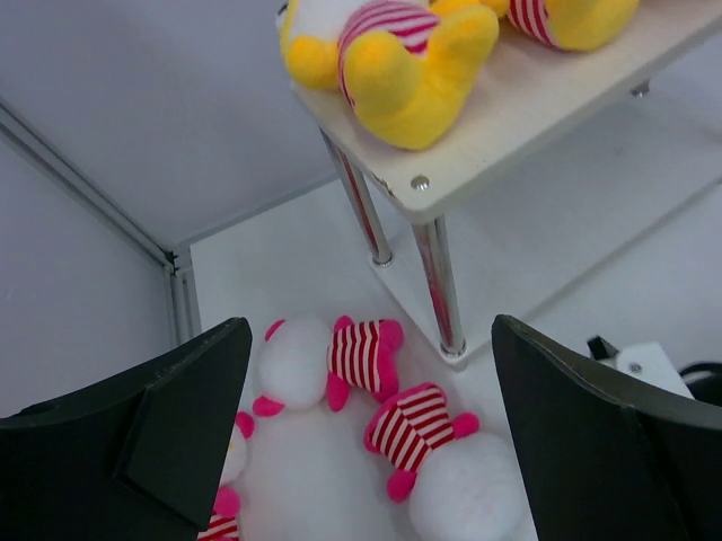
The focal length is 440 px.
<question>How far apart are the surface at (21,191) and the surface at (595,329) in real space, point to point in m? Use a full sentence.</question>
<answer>From the surface at (21,191) to the surface at (595,329) it is 0.743 metres.</answer>
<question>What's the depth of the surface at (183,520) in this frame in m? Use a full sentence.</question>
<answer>From the look of it, the surface at (183,520) is 0.097 metres from the camera.</answer>
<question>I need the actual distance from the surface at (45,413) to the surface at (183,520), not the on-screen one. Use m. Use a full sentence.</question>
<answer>The straight-line distance between the surface at (45,413) and the surface at (183,520) is 0.044 metres.</answer>
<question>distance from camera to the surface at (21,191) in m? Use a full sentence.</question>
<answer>The surface at (21,191) lies at roughly 0.551 metres from the camera.</answer>
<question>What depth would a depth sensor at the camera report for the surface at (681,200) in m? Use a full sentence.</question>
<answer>Measured from the camera, the surface at (681,200) is 0.545 metres away.</answer>
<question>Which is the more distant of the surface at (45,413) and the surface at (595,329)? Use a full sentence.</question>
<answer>Seen from the camera, of the surface at (45,413) and the surface at (595,329) the further one is the surface at (595,329).</answer>
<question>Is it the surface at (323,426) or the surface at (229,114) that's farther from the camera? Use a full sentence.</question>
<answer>Between the surface at (323,426) and the surface at (229,114), the object deeper in the scene is the surface at (229,114).</answer>
